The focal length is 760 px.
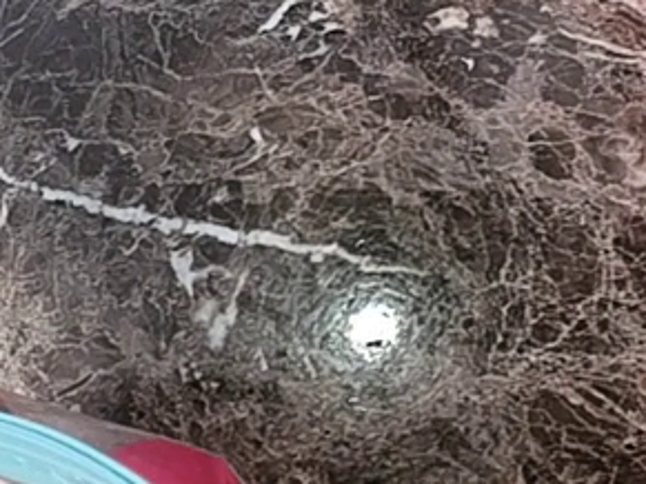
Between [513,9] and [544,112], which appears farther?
[513,9]

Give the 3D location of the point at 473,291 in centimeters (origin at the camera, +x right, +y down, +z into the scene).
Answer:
(4.4, 1.4, 21.9)

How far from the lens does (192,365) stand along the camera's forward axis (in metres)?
0.24

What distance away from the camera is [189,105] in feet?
0.98

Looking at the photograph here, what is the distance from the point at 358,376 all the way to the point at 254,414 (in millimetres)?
35

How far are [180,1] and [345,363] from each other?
0.635ft

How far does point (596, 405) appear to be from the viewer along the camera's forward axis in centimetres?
19.1

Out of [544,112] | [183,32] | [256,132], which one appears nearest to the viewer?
[544,112]

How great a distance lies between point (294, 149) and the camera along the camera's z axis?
0.27 metres

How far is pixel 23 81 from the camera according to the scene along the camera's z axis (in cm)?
35.5

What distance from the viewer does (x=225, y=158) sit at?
0.28 metres

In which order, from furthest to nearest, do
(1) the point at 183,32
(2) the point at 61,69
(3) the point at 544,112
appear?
(2) the point at 61,69 > (1) the point at 183,32 > (3) the point at 544,112

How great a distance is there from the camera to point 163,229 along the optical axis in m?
0.28

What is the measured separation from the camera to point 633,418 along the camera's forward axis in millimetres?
186

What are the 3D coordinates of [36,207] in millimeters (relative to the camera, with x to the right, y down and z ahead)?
(-122, -15, 309)

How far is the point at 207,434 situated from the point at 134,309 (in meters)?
0.06

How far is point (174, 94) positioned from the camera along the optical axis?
0.996 feet

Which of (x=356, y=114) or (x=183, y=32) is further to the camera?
(x=183, y=32)

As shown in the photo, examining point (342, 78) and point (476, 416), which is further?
point (342, 78)

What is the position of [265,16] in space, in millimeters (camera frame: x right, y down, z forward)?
(-23, -93, 304)

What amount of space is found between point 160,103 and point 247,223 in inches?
3.09

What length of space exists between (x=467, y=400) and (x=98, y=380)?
12.9cm
